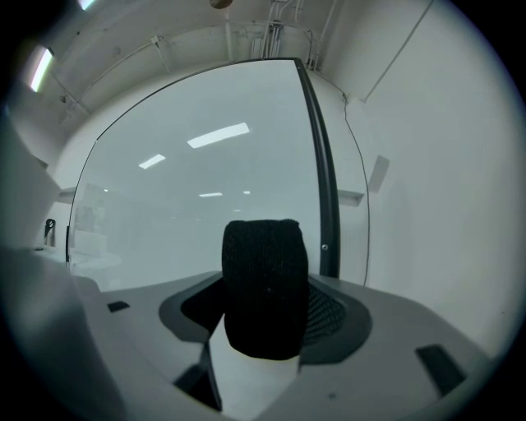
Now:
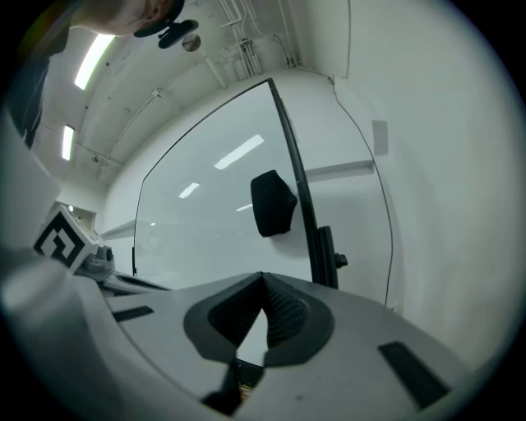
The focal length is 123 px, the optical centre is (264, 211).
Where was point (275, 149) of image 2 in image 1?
[292, 158]
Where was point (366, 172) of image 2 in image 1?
[352, 203]
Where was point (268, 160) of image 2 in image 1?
[272, 177]
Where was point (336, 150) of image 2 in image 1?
hidden
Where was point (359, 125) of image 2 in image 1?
[361, 153]
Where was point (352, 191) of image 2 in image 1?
hidden
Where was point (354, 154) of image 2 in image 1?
[348, 182]
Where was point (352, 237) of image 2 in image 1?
hidden
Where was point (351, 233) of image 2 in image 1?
hidden
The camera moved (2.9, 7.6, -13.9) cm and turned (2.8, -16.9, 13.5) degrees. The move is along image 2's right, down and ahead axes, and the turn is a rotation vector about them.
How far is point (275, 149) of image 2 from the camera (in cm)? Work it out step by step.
Same point in image 1: (292, 158)
Lens distortion: small
Without the rotation = (292, 158) rotated by (-2.8, 16.9, -13.5) degrees = (318, 150)
Disparity in x = 318 − 275 = 43 px
Pixels from centre = 318 − 264 = 54 px
Depth = (focal length × move right − pixels from centre × move ahead) / disparity = (123 × 2.9 − 54 × (-13.9)) / 43 = (356.7 − (-750.6)) / 43 = 1107.3 / 43 = 25.8 cm
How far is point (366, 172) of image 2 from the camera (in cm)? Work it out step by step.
Same point in image 1: (352, 203)
Lens distortion: too large to triangulate
Depth ≈ 55.7 cm
